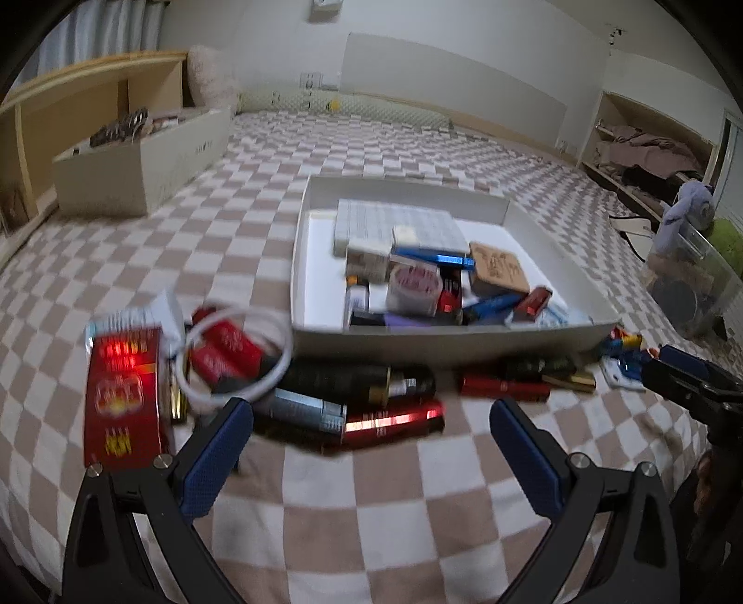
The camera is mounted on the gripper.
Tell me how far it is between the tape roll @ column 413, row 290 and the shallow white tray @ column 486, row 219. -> The distance is about 276mm.
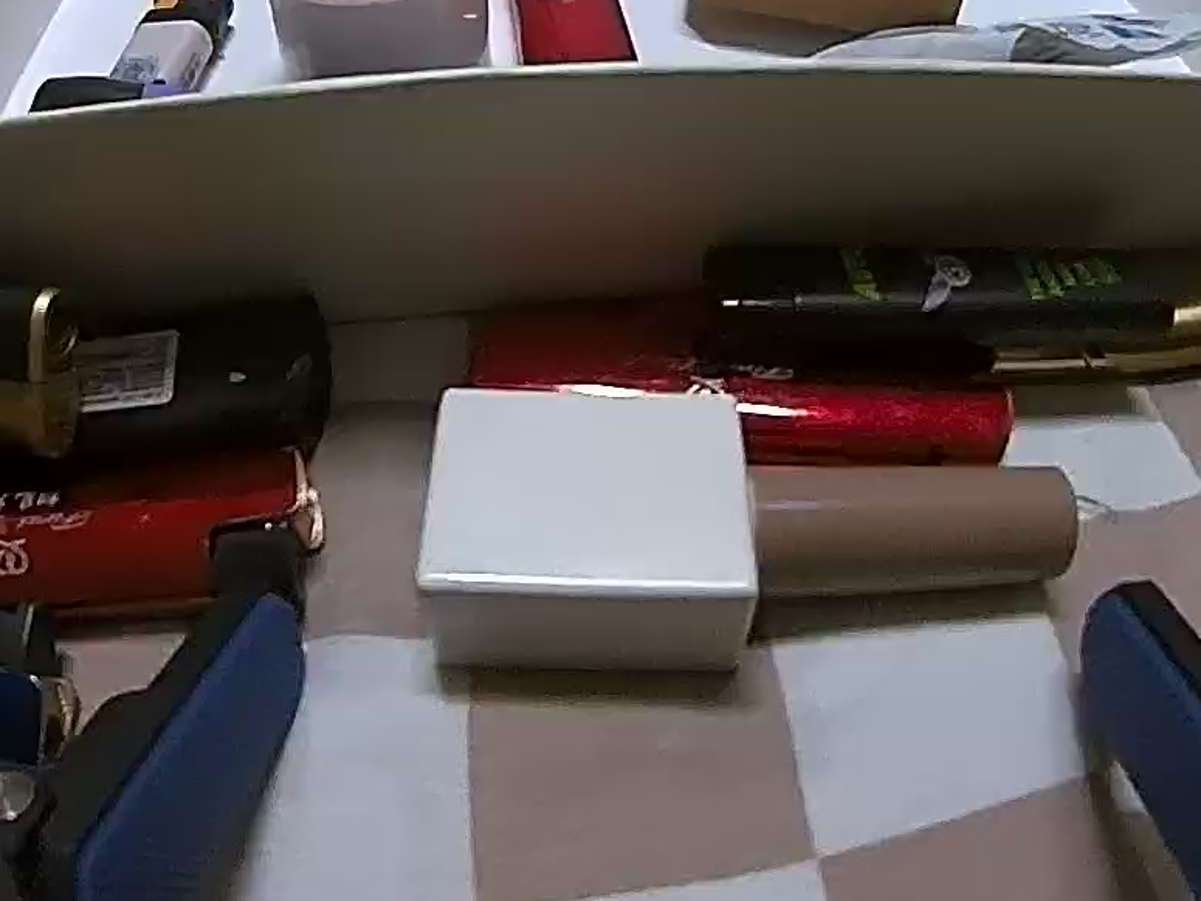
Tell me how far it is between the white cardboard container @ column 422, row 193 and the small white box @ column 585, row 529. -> The distance is about 52mm.
